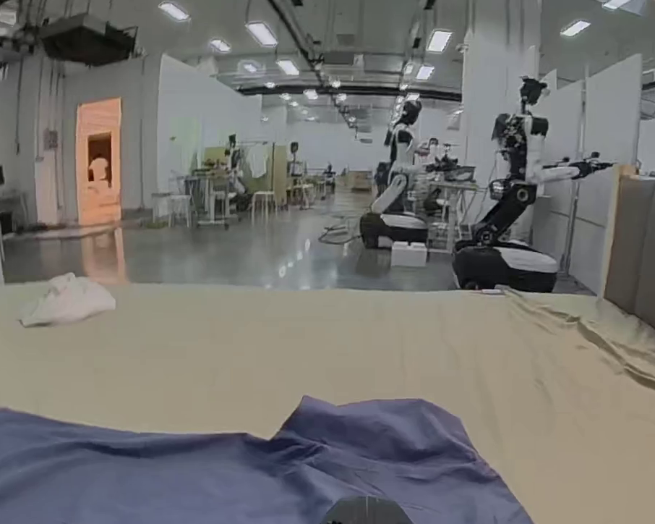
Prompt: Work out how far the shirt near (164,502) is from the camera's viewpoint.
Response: about 0.32 meters

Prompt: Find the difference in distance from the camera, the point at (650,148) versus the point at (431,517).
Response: about 5.47 meters

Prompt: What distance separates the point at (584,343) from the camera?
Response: about 0.67 meters

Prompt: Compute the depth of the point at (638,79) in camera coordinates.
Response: about 1.94 meters

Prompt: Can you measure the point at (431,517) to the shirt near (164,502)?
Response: about 0.25 meters

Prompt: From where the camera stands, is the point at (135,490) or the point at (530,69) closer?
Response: the point at (135,490)

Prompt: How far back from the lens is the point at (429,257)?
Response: about 3.76 meters

